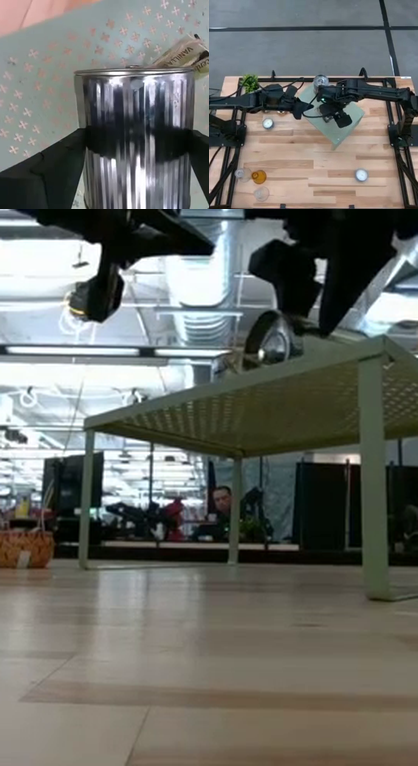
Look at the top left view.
The distance of the spot at (196, 25) from the ribbed silver tin near (136, 127) is about 10.3 centimetres.
Of the pair the spot at (196, 25) and the spot at (83, 95), the one farther out is the spot at (196, 25).
The ribbed silver tin near (136, 127) has a depth from the camera of 8.6 centimetres.
Of the spot at (164, 108) and the spot at (55, 80), the one in front from the camera's view is the spot at (164, 108).
Between the spot at (100, 51) and the spot at (172, 140), the one more in the foreground is the spot at (172, 140).
Going straight from the spot at (55, 80) to the spot at (174, 187) covers 10.5 centimetres.
A string stretched from the spot at (83, 95) to the spot at (164, 108) would measure 4.1 centimetres.
